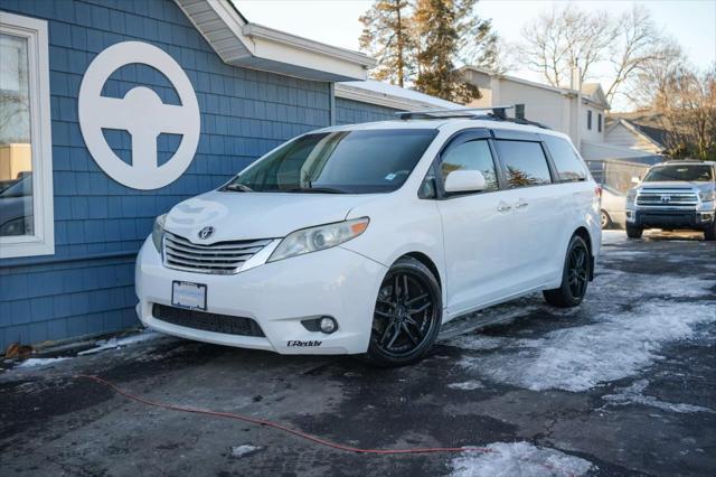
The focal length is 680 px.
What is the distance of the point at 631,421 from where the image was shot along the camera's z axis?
382 centimetres

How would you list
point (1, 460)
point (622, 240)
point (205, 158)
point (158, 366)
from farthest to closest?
1. point (622, 240)
2. point (205, 158)
3. point (158, 366)
4. point (1, 460)

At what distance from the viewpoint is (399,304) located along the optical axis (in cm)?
476

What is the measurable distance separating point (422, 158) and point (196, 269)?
1866 millimetres

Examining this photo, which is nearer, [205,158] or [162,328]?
[162,328]

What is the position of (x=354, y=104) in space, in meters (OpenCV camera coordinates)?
(-0.06, -2.08, 10.59)

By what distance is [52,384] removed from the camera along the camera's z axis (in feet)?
15.1

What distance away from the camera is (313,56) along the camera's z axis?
805 cm

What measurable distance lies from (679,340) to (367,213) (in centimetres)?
304

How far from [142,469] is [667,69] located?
1688 inches

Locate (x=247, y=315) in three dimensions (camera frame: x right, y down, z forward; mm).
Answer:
(-695, 483, 4293)

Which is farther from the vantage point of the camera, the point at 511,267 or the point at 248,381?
the point at 511,267

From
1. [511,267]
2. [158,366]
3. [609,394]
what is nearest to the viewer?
[609,394]

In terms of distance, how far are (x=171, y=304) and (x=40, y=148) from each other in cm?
205

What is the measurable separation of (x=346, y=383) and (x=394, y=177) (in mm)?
1543

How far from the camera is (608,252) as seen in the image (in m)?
12.7

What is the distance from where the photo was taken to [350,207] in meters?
4.53

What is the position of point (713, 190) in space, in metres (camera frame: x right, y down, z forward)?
(7.85, -1.05, 15.05)

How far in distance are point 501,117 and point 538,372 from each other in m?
2.88

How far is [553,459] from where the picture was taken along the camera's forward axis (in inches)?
130

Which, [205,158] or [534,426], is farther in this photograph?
[205,158]

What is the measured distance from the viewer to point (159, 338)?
598 cm

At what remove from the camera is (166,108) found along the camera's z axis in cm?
671
